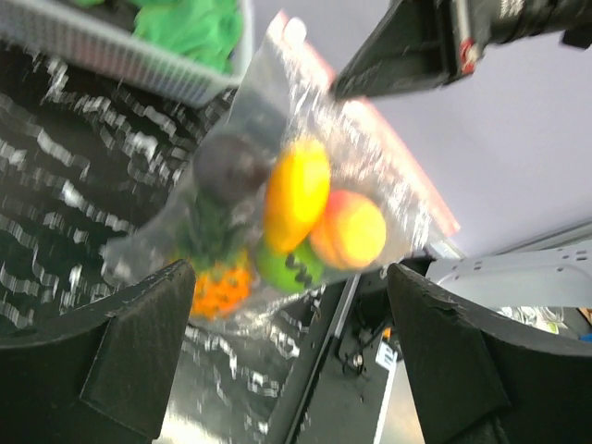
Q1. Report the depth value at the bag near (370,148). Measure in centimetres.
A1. 28.5

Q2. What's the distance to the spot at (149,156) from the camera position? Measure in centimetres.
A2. 50.4

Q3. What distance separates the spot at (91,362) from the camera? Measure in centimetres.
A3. 7.5

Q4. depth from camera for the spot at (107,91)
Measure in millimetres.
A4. 510

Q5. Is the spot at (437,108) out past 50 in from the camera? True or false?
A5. false

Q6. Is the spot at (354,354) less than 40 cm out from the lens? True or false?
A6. false

